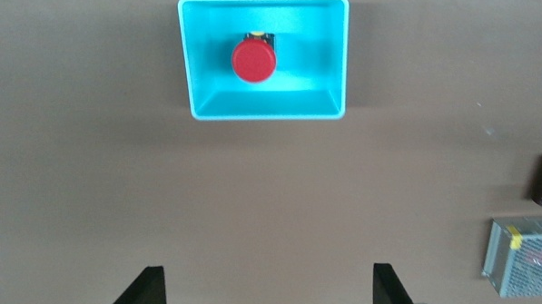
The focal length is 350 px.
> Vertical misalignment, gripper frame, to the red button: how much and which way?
12.1 cm up relative to the gripper axis.
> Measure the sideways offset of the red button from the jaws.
That's 2.4 cm left.
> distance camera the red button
That's 30.0 cm.
